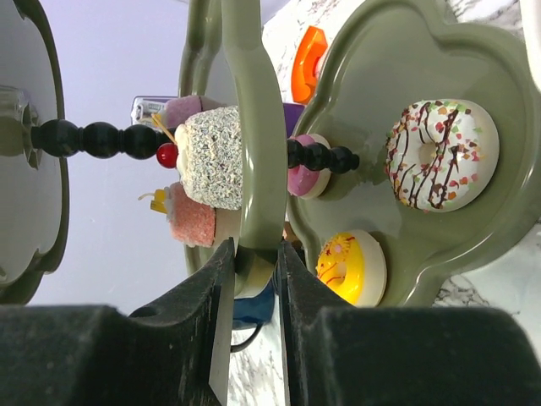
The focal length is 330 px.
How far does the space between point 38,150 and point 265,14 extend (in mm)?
498

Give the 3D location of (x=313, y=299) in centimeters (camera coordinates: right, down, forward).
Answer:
(1.0, 2.3, 8.3)

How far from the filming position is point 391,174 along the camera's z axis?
8.46 inches

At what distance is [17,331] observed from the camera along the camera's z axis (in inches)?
1.29

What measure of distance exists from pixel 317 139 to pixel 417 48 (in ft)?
0.400

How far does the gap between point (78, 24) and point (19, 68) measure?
0.455 m

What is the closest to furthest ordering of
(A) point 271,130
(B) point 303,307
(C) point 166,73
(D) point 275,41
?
(B) point 303,307 → (A) point 271,130 → (D) point 275,41 → (C) point 166,73

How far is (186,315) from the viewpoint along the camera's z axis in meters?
0.070

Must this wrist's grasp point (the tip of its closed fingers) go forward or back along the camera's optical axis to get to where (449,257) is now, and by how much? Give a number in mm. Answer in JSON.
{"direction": "forward", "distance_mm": 51}

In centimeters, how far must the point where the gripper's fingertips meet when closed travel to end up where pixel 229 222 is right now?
9.0

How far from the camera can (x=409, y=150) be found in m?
0.203

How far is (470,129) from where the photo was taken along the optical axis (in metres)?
0.173

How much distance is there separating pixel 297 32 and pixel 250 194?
406mm

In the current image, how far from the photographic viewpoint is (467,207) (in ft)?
0.634

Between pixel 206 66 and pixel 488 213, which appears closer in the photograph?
pixel 488 213

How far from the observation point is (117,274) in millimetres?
635

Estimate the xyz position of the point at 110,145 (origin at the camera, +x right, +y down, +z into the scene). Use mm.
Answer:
(-102, -37, 206)

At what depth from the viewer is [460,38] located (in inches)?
7.91

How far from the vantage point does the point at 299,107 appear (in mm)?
413

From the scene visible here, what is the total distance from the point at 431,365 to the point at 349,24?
0.330m

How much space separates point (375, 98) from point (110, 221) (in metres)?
0.524

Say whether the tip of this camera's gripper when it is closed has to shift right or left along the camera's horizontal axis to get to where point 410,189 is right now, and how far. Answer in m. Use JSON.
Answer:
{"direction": "right", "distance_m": 0.090}

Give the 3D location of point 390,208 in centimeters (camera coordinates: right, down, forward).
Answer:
(9.0, 0.3, 25.4)

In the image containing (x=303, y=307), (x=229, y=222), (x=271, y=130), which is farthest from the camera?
(x=229, y=222)

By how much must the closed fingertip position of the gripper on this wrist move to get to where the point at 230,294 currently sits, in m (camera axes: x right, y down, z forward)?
(-0.007, 0.009, -0.045)

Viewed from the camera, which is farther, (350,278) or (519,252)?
(350,278)

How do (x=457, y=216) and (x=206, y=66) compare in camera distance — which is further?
(x=206, y=66)
